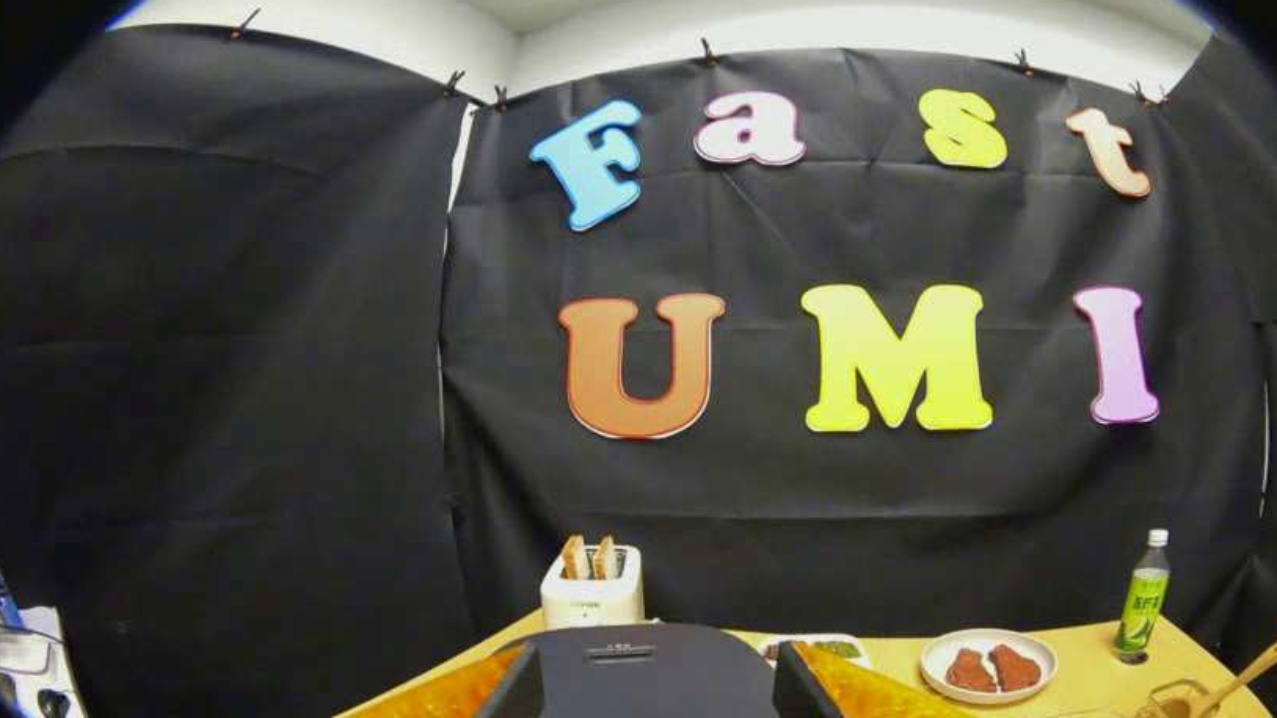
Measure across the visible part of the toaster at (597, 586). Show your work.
Physical span ≈ 12.0 cm
Edge pixels: (540, 590), (641, 583)
Span in the image = √((641 - 540)² + (590 - 583)²) = 101 px
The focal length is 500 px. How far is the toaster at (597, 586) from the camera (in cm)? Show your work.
Distance = focal length × physical span / span in the image = 500 × 12.0 / 101 = 59.4 cm
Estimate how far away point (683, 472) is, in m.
0.886
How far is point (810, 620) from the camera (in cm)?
83.3
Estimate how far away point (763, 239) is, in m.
0.872
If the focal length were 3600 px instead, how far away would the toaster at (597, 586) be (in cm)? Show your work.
Distance = focal length × physical span / span in the image = 3600 × 12.0 / 101 = 427.7 cm
